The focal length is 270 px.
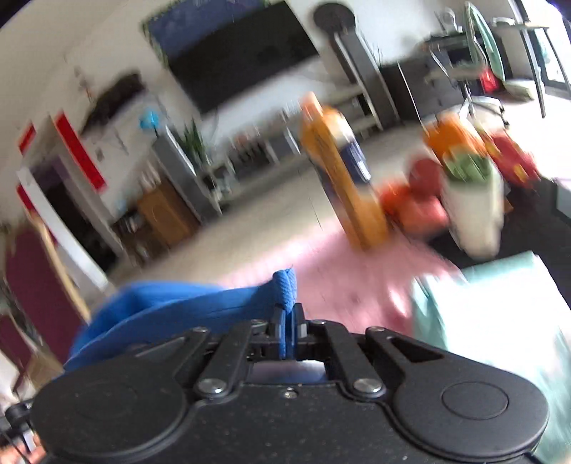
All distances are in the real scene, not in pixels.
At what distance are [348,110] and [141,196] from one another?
1992 millimetres

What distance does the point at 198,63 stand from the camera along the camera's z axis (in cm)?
181.1

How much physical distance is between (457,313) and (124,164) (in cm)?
289.0

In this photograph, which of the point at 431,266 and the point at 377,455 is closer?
the point at 377,455

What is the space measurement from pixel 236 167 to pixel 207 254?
88.4cm

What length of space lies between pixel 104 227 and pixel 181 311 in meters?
4.696

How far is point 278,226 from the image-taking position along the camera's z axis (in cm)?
169.8

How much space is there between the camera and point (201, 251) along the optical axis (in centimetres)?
203.7

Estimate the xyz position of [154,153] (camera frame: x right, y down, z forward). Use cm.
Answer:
(-123.9, -83.9, 207.3)

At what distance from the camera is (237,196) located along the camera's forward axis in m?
2.489

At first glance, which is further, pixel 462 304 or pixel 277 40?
pixel 277 40

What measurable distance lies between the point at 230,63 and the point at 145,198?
1.423m

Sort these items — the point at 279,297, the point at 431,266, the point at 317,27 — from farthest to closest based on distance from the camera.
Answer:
the point at 317,27 > the point at 431,266 > the point at 279,297

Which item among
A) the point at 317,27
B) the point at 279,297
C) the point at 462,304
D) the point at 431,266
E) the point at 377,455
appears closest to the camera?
the point at 377,455

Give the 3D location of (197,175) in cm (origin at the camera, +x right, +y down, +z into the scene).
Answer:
(-83.0, -62.8, 220.0)

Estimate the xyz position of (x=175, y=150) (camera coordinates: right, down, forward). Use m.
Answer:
(-1.018, -0.837, 2.076)

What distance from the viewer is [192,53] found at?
1.755 metres

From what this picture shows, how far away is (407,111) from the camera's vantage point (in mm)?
1897

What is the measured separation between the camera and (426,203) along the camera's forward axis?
0.398 m

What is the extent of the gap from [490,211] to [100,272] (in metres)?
4.305

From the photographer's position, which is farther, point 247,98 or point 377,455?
point 247,98

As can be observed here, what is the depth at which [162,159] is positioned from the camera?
2.099 m

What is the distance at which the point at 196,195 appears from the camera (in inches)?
90.69
